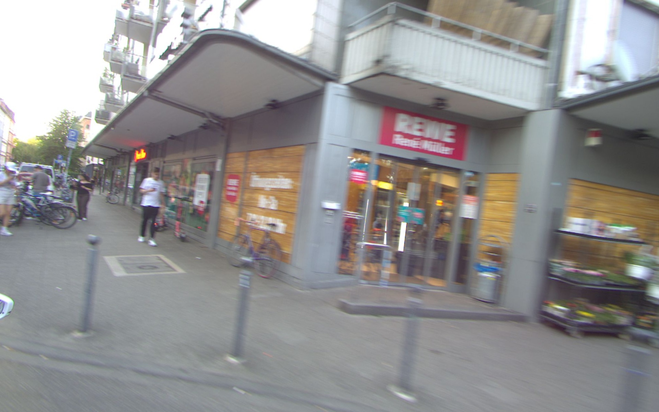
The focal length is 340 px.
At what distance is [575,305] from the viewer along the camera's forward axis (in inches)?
220

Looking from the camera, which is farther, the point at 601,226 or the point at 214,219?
the point at 214,219

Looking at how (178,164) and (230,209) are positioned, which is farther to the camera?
(178,164)

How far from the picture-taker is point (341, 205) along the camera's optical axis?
5.89 metres

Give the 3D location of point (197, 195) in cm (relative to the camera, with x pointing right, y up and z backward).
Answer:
(-413, 58, -1050)

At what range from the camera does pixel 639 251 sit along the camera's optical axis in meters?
6.27

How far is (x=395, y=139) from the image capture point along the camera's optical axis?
20.0ft

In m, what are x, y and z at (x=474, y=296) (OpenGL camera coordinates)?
(2.64, -1.44, -6.21)

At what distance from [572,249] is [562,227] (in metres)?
0.49

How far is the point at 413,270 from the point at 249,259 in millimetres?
3640

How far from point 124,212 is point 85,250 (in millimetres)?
11077

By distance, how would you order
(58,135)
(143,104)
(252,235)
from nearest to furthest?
(252,235)
(143,104)
(58,135)

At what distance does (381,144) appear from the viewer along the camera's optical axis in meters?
5.98

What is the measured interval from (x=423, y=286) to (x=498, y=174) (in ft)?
8.16

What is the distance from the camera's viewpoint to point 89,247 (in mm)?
7367

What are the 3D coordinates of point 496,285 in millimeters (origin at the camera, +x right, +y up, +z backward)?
(2905, -1177, -5939)

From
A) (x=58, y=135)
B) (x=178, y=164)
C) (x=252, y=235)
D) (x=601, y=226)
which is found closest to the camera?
(x=601, y=226)

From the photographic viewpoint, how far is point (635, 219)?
6.21m

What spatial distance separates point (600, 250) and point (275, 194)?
607cm

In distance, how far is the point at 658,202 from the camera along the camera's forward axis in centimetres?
631

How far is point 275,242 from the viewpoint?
21.0ft

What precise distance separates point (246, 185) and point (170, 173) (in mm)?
7007
